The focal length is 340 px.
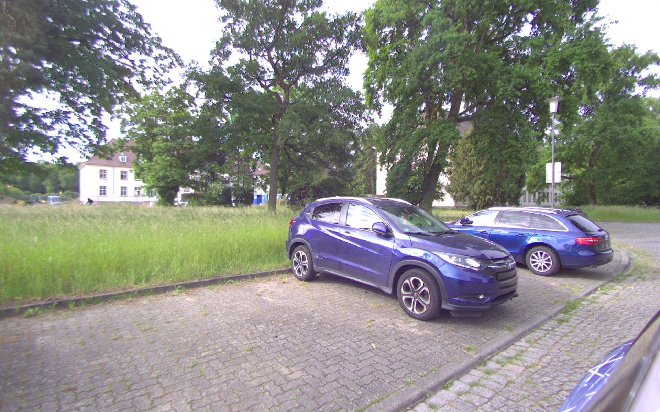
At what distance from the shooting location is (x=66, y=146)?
78.3 feet

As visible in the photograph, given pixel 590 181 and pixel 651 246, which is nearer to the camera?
pixel 651 246

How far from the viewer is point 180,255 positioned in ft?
22.1

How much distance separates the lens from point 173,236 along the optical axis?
7411 millimetres

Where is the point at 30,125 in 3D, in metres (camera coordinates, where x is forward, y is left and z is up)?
(20.15, 17.44, 4.36)

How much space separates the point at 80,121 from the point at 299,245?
24.1m

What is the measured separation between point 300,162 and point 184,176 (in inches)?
887

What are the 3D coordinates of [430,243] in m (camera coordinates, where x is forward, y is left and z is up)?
(4.54, -1.40, -0.53)

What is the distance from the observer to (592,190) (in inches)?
1911

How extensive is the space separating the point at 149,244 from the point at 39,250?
161cm

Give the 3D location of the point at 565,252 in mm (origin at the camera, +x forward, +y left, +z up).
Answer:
(7229, -5087, -1023)

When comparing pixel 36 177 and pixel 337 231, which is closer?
pixel 337 231

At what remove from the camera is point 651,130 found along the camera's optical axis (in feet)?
140

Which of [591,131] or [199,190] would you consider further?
[591,131]

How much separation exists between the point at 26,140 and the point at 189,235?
1837 centimetres

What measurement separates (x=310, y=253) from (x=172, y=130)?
163 ft

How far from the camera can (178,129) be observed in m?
44.0

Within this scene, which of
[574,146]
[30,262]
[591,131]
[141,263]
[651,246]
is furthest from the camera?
[591,131]

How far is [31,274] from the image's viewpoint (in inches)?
201

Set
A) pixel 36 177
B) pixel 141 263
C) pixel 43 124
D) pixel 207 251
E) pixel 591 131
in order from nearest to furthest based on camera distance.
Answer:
1. pixel 141 263
2. pixel 207 251
3. pixel 36 177
4. pixel 43 124
5. pixel 591 131

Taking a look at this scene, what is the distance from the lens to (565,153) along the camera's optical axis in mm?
46949

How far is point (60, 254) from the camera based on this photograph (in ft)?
17.3

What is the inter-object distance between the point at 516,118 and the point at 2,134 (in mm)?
28364
